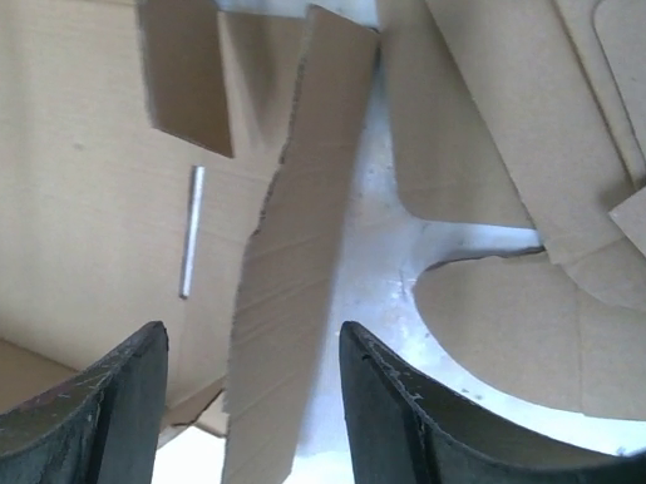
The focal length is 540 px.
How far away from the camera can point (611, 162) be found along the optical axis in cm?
16.7

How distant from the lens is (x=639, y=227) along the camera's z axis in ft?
0.523

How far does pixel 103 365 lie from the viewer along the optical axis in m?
0.104

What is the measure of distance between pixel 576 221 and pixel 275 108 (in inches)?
4.33

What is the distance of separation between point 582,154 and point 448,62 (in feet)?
0.162

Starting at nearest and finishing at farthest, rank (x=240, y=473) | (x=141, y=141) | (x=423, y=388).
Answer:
(x=423, y=388) < (x=240, y=473) < (x=141, y=141)

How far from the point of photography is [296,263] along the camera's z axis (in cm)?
17.6

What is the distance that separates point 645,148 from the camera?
160mm

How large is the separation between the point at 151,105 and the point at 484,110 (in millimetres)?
101

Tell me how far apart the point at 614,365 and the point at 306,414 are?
117 millimetres

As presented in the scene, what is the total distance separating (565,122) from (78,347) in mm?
237

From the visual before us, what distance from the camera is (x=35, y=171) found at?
249 mm

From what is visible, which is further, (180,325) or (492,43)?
(180,325)

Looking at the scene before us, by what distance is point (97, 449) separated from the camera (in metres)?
0.078

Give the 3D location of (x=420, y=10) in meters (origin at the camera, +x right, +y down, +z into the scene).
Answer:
(0.030, -0.073, 0.177)

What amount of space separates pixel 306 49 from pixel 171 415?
0.604 feet

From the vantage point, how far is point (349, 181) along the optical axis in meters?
0.197

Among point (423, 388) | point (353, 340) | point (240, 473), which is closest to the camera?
point (423, 388)

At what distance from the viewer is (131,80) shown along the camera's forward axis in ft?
0.733

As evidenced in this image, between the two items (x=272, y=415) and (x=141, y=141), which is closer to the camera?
(x=272, y=415)

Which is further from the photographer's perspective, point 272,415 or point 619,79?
point 272,415

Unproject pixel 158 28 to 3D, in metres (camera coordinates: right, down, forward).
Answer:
(-0.048, -0.062, 0.154)

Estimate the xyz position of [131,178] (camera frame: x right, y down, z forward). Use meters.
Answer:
(-0.085, -0.028, 0.234)
